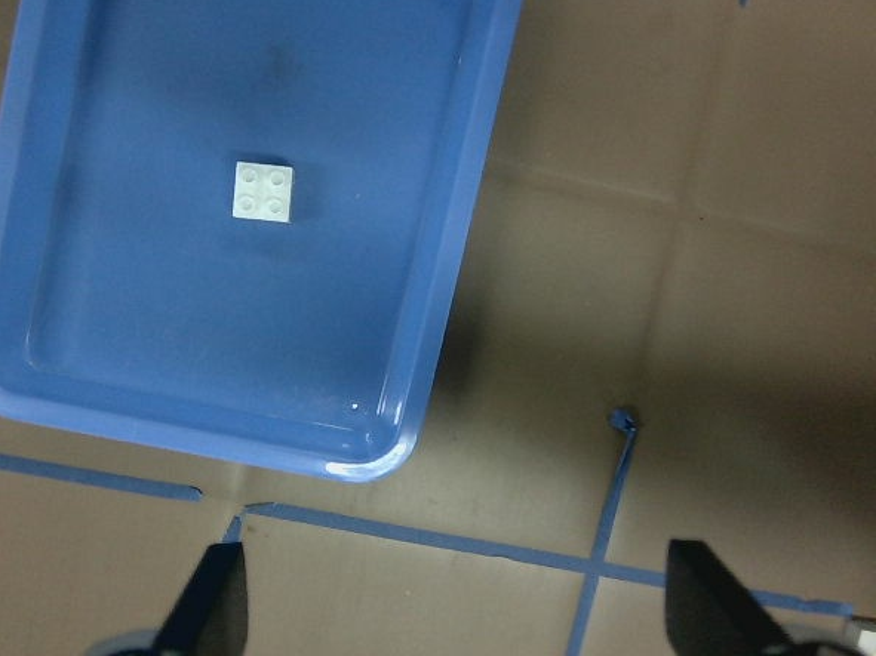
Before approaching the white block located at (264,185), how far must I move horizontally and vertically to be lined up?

9.5 cm to the left, 9.8 cm up

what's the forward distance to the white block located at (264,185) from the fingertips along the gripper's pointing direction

24.7 cm

